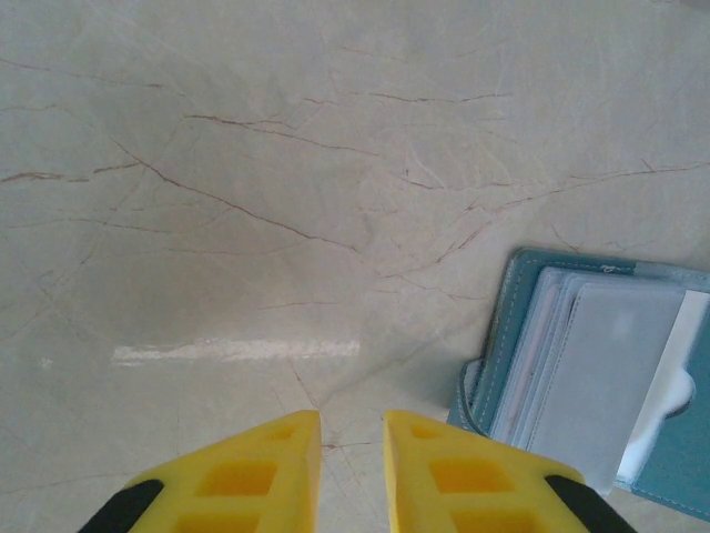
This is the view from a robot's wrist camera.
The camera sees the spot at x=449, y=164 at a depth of 0.127 meters.
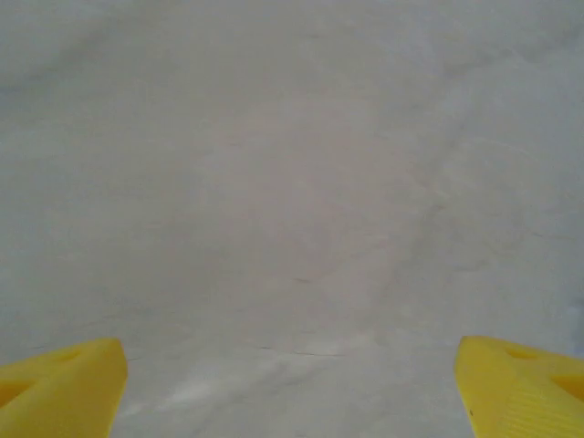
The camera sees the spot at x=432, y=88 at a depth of 0.212 meters.
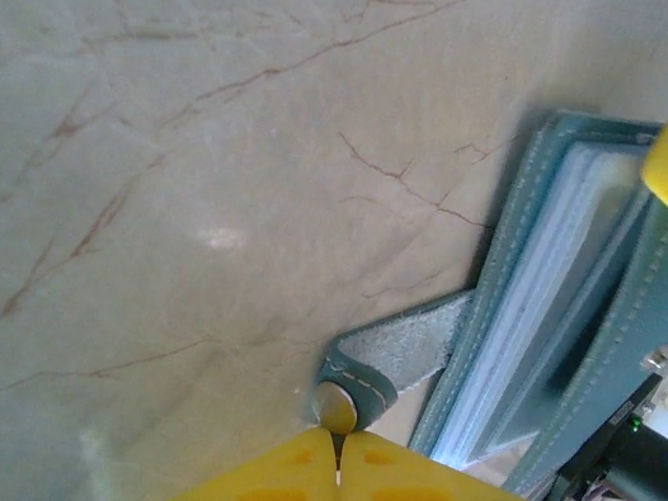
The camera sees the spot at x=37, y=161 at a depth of 0.045 meters.
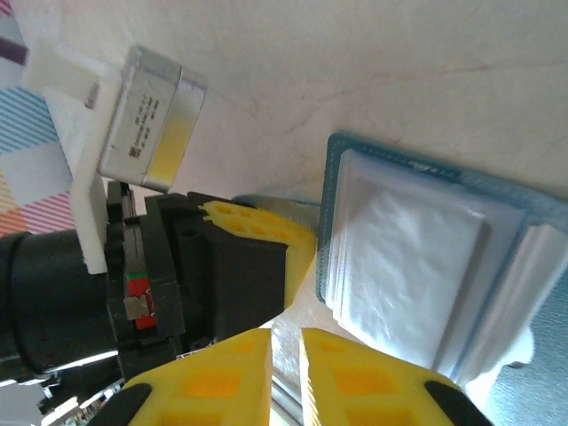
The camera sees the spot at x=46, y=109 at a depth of 0.525 meters.
